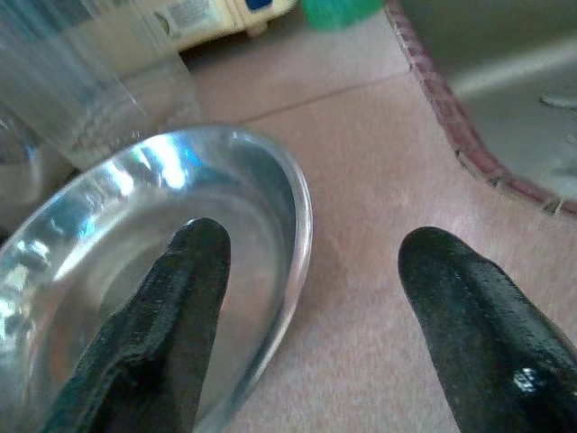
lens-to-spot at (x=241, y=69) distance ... 27.7 cm
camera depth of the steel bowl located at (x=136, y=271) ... 18.4 cm
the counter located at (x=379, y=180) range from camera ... 16.3 cm
